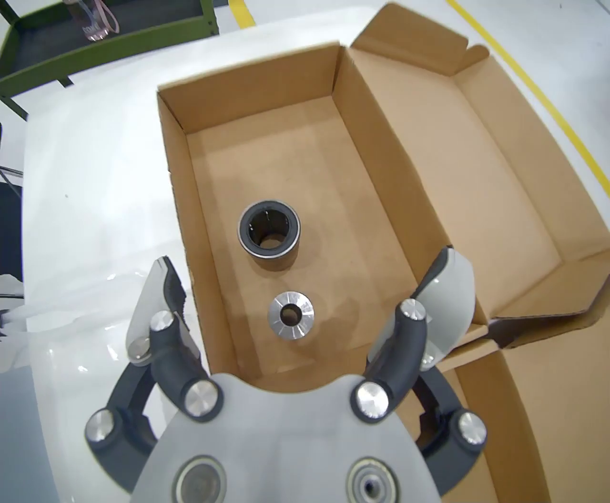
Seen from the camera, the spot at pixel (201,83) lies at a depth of 9.2 in.
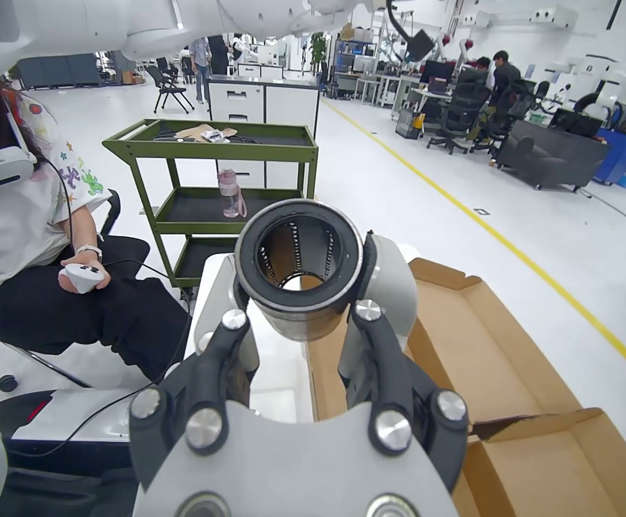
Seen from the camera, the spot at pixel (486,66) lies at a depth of 113.7 in.
